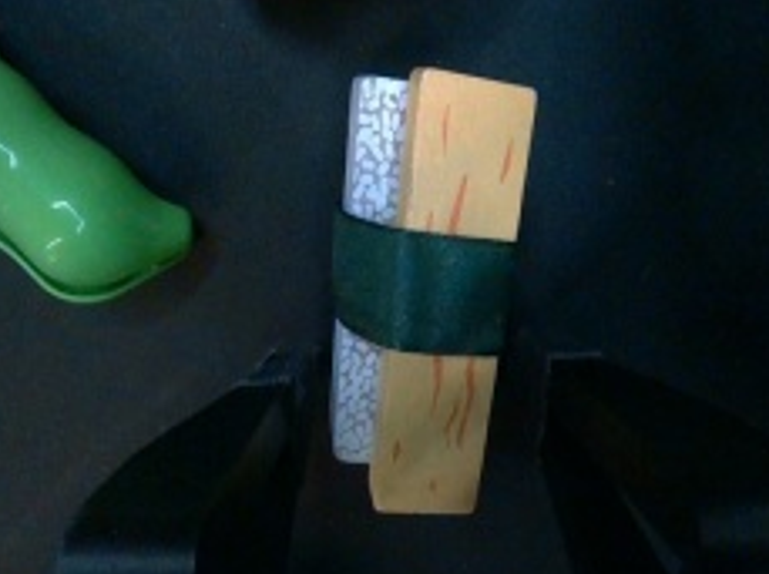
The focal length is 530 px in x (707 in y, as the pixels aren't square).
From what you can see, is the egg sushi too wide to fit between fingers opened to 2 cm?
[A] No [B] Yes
[B] Yes

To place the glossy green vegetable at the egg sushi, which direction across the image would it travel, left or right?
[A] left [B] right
[B] right

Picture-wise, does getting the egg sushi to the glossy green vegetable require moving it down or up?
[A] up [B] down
[A] up

